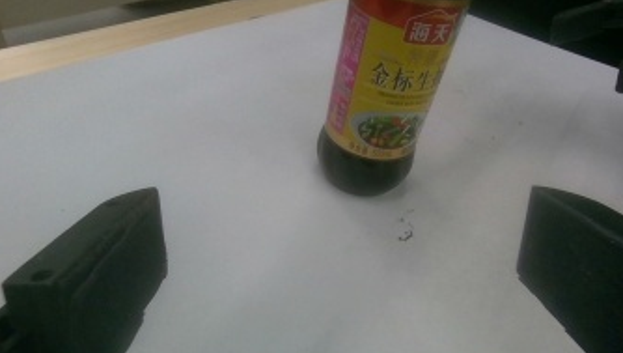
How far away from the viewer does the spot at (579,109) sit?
About 41.4 centimeters from the camera.

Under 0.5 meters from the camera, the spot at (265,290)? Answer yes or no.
yes

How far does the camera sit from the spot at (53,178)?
It's roughly 25.0 centimeters from the lens.

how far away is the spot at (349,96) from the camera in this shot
Estimated at 22.9 centimeters.

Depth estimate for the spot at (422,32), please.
It's about 19.5 centimeters away.

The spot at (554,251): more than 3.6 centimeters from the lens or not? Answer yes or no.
yes

